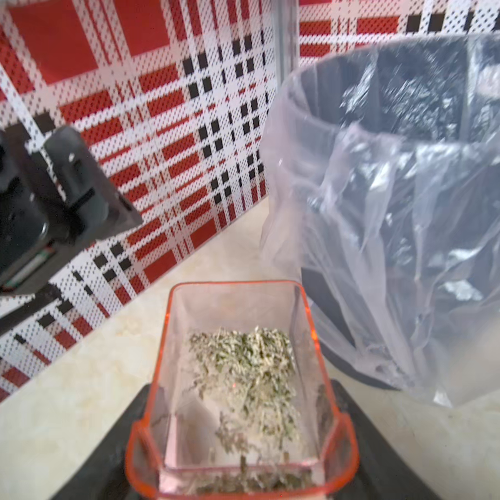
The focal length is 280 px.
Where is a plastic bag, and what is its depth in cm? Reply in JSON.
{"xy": [440, 172], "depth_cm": 13.6}
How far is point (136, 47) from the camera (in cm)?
38.8
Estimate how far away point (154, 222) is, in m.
0.525
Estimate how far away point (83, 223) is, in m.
0.152
